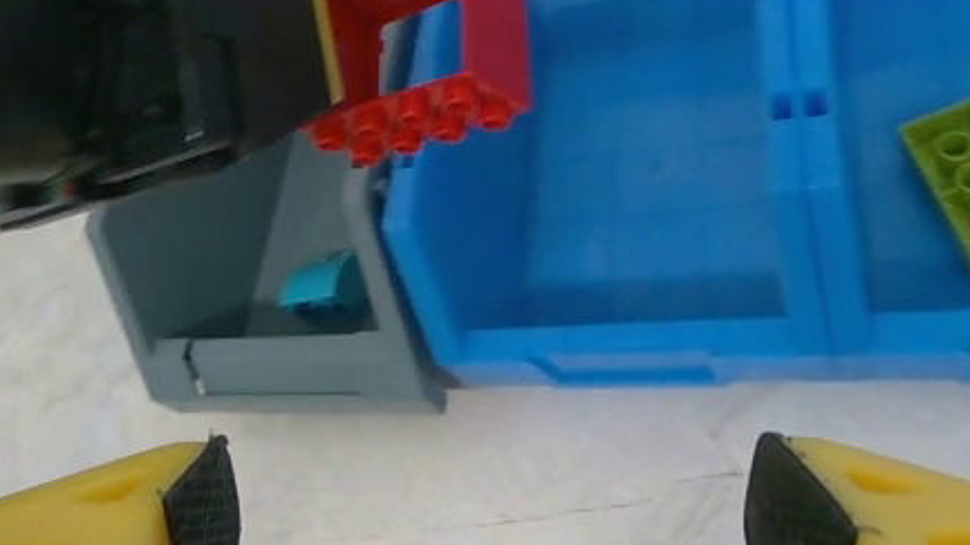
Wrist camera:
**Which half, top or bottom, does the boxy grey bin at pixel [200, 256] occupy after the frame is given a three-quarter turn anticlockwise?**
Top

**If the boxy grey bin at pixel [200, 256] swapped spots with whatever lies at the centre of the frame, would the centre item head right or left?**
Left

